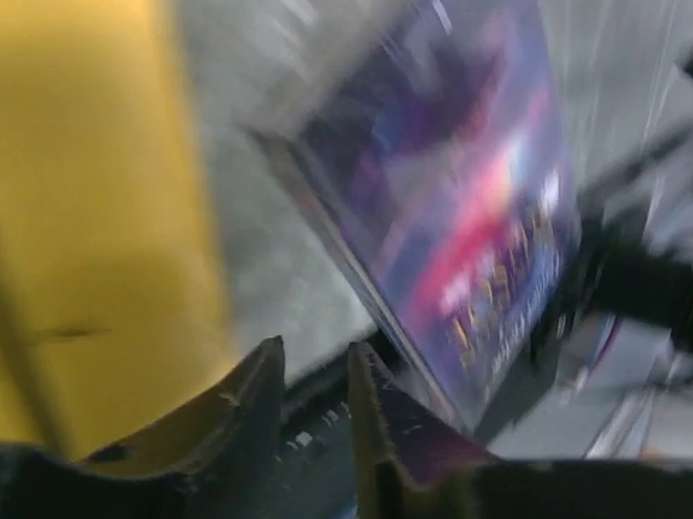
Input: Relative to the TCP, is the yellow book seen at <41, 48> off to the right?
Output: Nope.
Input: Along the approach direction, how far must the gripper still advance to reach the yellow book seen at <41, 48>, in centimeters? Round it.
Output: 3 centimeters.
